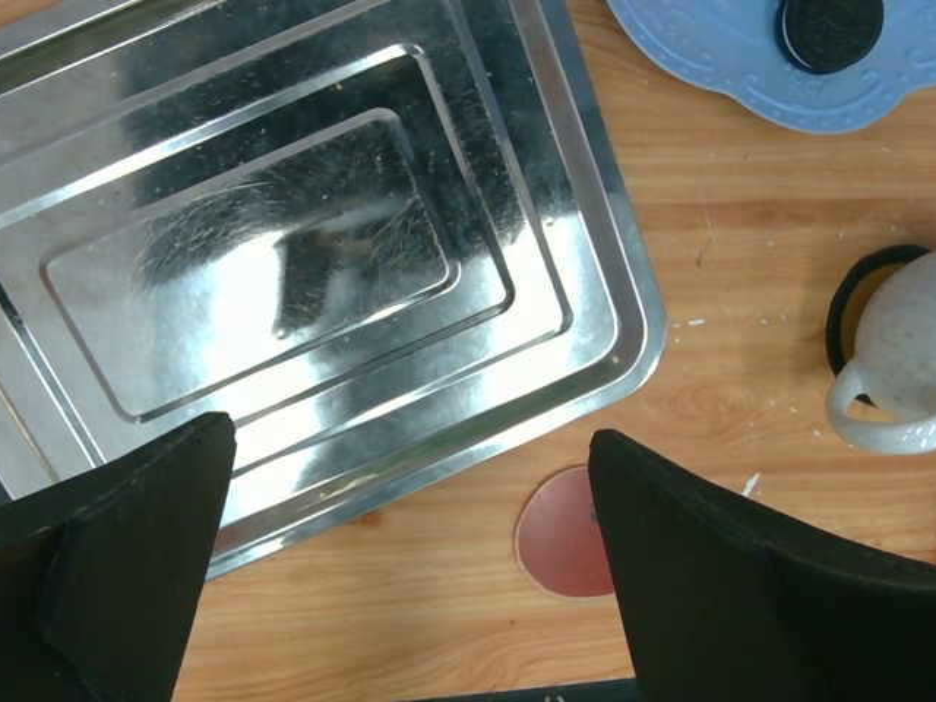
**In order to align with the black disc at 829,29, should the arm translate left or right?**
right

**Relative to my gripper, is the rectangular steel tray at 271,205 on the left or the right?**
left

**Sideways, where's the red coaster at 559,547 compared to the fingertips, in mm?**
80 mm to the right

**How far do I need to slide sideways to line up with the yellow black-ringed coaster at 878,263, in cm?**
24.3 cm to the right

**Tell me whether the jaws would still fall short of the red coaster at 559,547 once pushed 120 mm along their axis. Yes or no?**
no

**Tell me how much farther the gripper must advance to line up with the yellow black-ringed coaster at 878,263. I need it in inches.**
6.8 in

